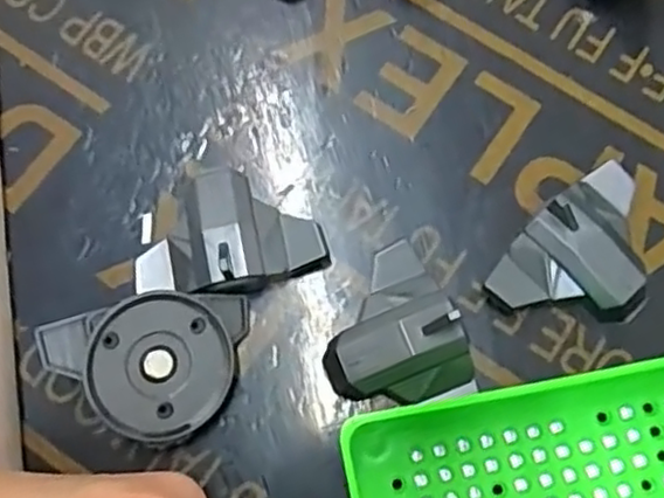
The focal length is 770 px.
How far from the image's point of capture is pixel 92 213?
0.845ft

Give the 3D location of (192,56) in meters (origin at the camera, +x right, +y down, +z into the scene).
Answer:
(-0.050, -0.068, 0.274)

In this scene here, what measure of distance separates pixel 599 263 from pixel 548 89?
6.7 cm

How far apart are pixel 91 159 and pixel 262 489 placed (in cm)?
12.4

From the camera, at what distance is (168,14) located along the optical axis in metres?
0.280

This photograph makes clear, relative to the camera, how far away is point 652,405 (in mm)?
226

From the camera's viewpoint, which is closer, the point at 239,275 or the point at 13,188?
the point at 239,275

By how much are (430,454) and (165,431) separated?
3.07 inches

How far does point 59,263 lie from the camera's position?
9.93 inches

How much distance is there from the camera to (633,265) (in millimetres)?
235

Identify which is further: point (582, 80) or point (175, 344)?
point (582, 80)

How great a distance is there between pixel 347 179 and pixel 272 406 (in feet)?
0.258

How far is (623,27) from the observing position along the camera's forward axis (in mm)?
270

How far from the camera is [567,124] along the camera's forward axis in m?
0.261

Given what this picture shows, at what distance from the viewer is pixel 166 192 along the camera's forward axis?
25.9 cm

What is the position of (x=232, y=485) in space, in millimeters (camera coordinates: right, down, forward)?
(-30, 72, 235)

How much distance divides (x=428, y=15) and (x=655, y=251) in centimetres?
11.3

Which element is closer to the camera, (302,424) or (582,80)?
(302,424)

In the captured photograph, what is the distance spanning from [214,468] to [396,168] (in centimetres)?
11.3

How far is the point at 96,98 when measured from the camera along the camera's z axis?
0.884 ft

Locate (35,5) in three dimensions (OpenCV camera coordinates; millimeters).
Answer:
(-108, -89, 281)
